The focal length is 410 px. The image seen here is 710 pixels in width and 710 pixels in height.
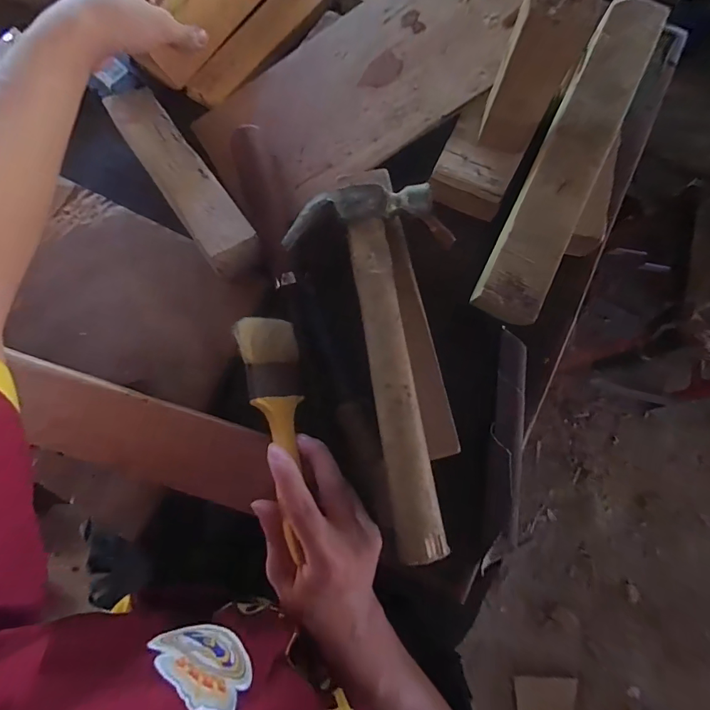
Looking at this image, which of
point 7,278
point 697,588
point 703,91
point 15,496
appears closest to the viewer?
point 15,496

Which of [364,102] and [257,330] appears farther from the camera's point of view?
[364,102]

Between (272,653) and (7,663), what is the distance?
14.9 cm

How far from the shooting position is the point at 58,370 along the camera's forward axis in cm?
31.0

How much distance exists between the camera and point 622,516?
1.01m

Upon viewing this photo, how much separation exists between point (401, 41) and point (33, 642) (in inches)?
18.74

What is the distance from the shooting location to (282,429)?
0.32 meters

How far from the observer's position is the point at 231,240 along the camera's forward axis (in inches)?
12.76

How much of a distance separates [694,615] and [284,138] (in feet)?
4.26

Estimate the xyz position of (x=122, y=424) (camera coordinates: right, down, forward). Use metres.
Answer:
(-0.168, 0.049, 0.312)

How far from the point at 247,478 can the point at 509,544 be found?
0.21m

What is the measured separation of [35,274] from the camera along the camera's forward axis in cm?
37.2

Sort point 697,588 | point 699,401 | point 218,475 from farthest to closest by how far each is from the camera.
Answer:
1. point 699,401
2. point 697,588
3. point 218,475

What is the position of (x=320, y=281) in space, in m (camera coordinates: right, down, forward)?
(-0.029, -0.066, 0.356)

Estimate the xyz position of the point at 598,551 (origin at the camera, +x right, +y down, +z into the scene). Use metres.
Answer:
(0.602, 0.478, 0.995)

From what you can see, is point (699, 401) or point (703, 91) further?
point (699, 401)

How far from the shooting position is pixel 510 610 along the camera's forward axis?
100.3cm

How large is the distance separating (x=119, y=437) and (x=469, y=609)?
47.5 centimetres

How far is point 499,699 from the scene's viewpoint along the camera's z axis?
3.205 feet

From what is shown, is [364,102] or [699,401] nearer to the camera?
[364,102]

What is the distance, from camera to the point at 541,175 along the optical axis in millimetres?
298

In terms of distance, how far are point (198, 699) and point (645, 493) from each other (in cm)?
109.3

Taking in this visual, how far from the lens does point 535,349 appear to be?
0.36m
